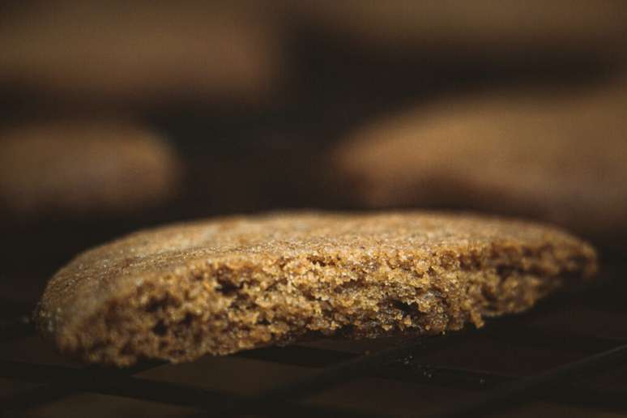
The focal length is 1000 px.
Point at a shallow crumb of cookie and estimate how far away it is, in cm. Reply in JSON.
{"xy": [305, 288], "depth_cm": 11.0}
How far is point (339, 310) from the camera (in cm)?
11.2
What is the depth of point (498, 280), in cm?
11.9
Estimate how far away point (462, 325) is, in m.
0.116
